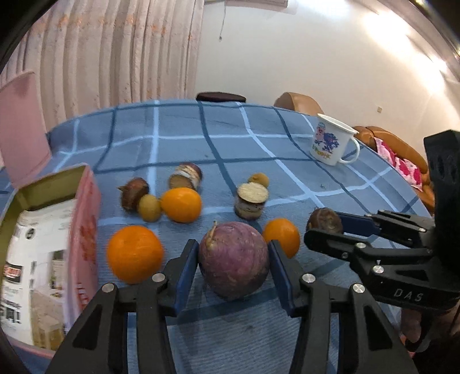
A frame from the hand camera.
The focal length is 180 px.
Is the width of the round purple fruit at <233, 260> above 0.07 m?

No.

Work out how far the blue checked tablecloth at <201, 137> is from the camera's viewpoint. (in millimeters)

Approx. 340 mm.

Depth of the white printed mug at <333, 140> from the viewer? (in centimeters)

Approx. 31.1 cm.

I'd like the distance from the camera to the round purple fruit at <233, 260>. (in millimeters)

Approx. 91 mm.

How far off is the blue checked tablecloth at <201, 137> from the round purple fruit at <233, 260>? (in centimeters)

Approx. 30.0 cm.

